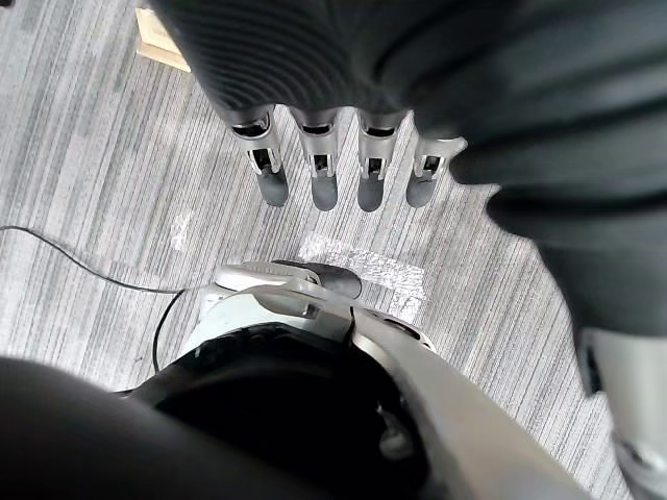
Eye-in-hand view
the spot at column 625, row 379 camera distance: 0.062 m
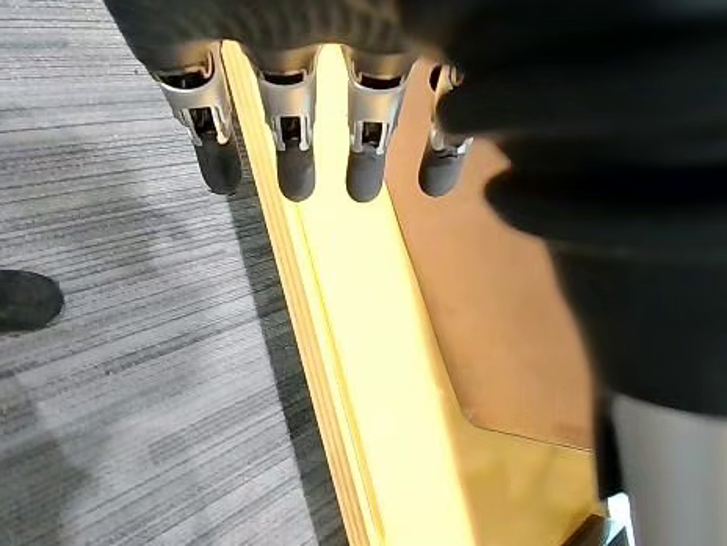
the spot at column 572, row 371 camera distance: 0.479 m
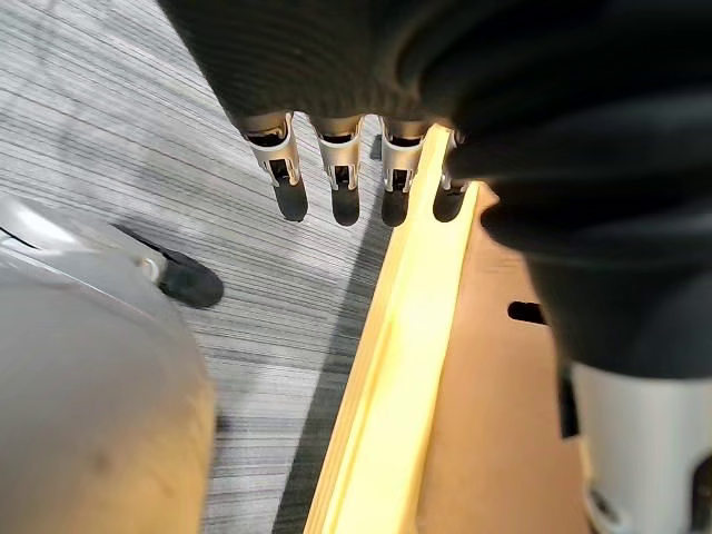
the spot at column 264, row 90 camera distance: 0.077 m
